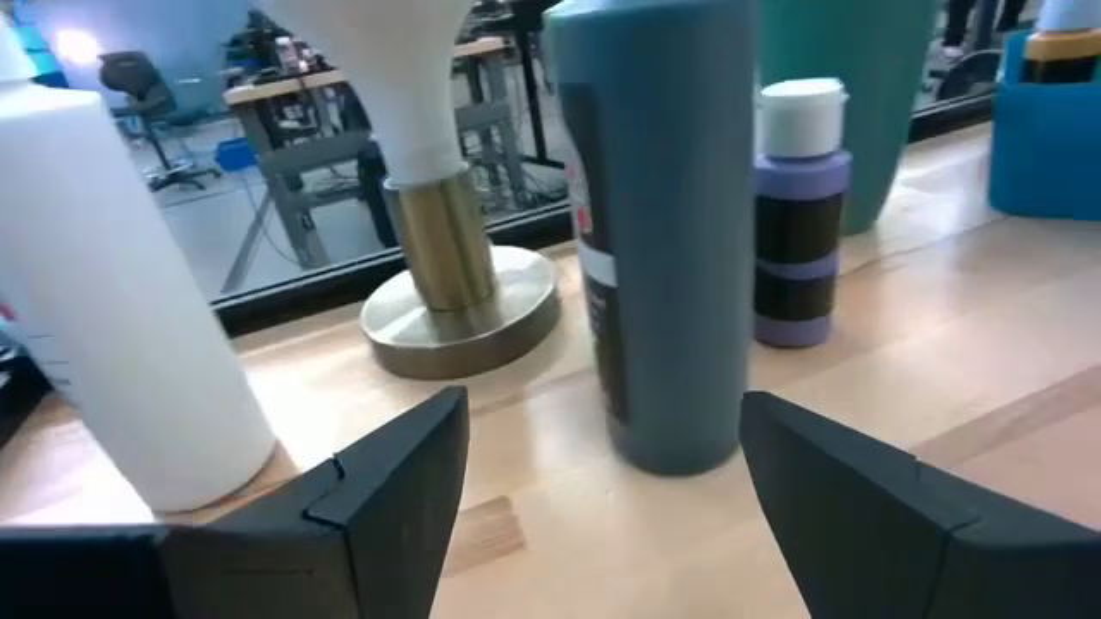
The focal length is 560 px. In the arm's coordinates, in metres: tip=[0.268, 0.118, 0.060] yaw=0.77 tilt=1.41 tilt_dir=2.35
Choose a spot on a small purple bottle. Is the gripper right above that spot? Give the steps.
Small purple bottle: at (804, 164)
Spot straight below the gripper: (610, 618)
Gap right in the image: about 0.077 m
Gap up in the image: about 0.108 m
Image right, in the arm's axes = (cos(yaw), sin(yaw)) = (cos(0.77), sin(0.77)) = (0.718, 0.696)
Image up, in the arm's axes = (-sin(yaw), cos(yaw)) = (-0.696, 0.718)
Move = gap right * image right + gap up * image up = 0.077 * (0.718, 0.696) + 0.108 * (-0.696, 0.718) = (-0.020, 0.131) m
New position = tip + move = (0.268, 0.118) + (-0.020, 0.131) = (0.248, 0.249) m
Length of the move = sqrt((-0.020)^2 + 0.131^2) = 0.133 m
Lined up (within 0.02 m)? 0.133 >= 0.02, so no
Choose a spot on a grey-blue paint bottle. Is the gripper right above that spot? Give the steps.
Grey-blue paint bottle: at (651, 62)
Spot straight below the gripper: (610, 618)
Gap right in the image: about 0.013 m
Gap up in the image: about 0.044 m
Image right, in the arm's axes = (cos(yaw), sin(yaw)) = (cos(0.77), sin(0.77)) = (0.718, 0.696)
Image up, in the arm's axes = (-sin(yaw), cos(yaw)) = (-0.696, 0.718)
Move = gap right * image right + gap up * image up = 0.013 * (0.718, 0.696) + 0.044 * (-0.696, 0.718) = (-0.021, 0.041) m
New position = tip + move = (0.268, 0.118) + (-0.021, 0.041) = (0.247, 0.159) m
Length of the move = sqrt((-0.021)^2 + 0.041^2) = 0.046 m
Lined up (within 0.02 m)? 0.046 >= 0.02, so no
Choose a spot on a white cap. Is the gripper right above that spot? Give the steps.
White cap: at (800, 102)
Spot straight below the gripper: (610, 618)
Gap right in the image: about 0.073 m
Gap up in the image: about 0.108 m
Image right, in the arm's axes = (cos(yaw), sin(yaw)) = (cos(0.77), sin(0.77)) = (0.718, 0.696)
Image up, in the arm's axes = (-sin(yaw), cos(yaw)) = (-0.696, 0.718)
Move = gap right * image right + gap up * image up = 0.073 * (0.718, 0.696) + 0.108 * (-0.696, 0.718) = (-0.023, 0.128) m
New position = tip + move = (0.268, 0.118) + (-0.023, 0.128) = (0.245, 0.246) m
Length of the move = sqrt((-0.023)^2 + 0.128^2) = 0.130 m
Lined up (within 0.02 m)? 0.130 >= 0.02, so no
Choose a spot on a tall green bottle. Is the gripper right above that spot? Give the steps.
Tall green bottle: at (850, 40)
Spot straight below the gripper: (610, 618)
Gap right in the image: about 0.124 m
Gap up in the image: about 0.189 m
Image right, in the arm's axes = (cos(yaw), sin(yaw)) = (cos(0.77), sin(0.77)) = (0.718, 0.696)
Image up, in the arm's axes = (-sin(yaw), cos(yaw)) = (-0.696, 0.718)
Move = gap right * image right + gap up * image up = 0.124 * (0.718, 0.696) + 0.189 * (-0.696, 0.718) = (-0.043, 0.222) m
New position = tip + move = (0.268, 0.118) + (-0.043, 0.222) = (0.225, 0.340) m
Length of the move = sqrt((-0.043)^2 + 0.222^2) = 0.226 m
Lined up (within 0.02 m)? 0.226 >= 0.02, so no
